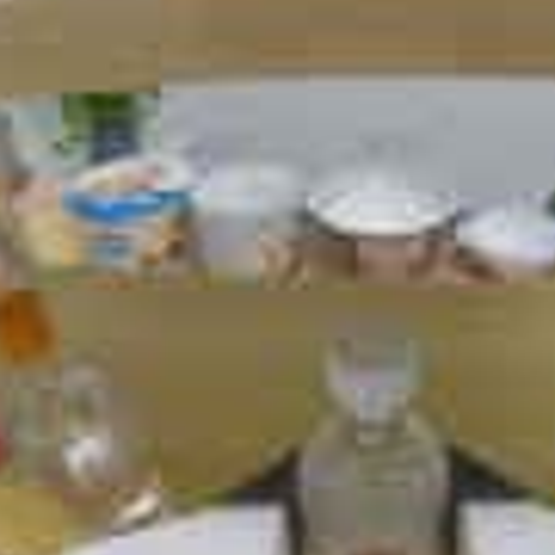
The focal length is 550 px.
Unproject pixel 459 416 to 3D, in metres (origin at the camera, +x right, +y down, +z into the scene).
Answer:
(0.071, 0.058, 0.205)

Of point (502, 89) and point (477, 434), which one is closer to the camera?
point (477, 434)

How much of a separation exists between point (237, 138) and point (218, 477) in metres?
1.927

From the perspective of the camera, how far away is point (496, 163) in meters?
1.854

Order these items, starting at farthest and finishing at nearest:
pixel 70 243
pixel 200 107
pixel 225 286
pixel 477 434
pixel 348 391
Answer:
pixel 200 107 > pixel 70 243 > pixel 225 286 > pixel 477 434 > pixel 348 391

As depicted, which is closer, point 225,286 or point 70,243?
point 225,286

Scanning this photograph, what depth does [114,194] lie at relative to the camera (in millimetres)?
548

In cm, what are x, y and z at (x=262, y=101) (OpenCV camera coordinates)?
(-6.7, -64.3, 191.7)

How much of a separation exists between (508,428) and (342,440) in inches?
4.28

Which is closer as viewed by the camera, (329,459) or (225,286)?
(329,459)

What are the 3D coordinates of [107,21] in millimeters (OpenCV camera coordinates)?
(-16, -23, 44)

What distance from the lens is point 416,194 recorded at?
555mm

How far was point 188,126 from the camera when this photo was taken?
80.08 inches

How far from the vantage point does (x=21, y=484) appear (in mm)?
194

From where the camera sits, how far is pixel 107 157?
1.318m

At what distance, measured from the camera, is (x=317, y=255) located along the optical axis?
605mm

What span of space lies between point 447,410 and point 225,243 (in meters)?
0.358

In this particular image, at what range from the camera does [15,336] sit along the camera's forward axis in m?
0.121

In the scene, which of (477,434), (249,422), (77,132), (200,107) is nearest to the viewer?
(477,434)

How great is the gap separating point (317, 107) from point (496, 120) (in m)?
0.658

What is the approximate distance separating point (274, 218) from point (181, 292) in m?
0.233

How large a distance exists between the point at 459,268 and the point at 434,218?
7.4 centimetres

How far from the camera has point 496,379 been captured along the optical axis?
21.8 cm
